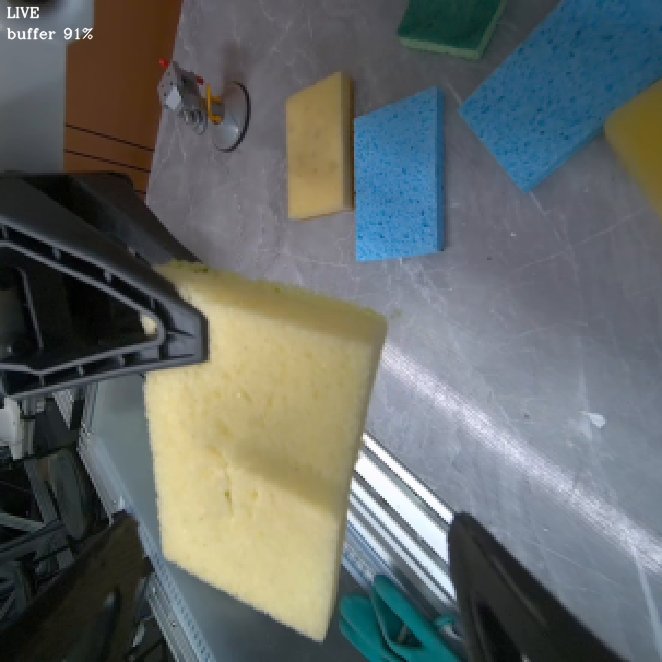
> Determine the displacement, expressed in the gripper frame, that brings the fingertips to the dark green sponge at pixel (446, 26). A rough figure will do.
117 millimeters right; 146 millimeters up; 273 millimeters forward
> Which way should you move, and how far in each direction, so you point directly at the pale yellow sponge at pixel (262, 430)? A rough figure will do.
7 millimeters left; 16 millimeters up
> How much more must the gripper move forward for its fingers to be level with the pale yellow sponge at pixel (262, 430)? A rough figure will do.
17 millimeters
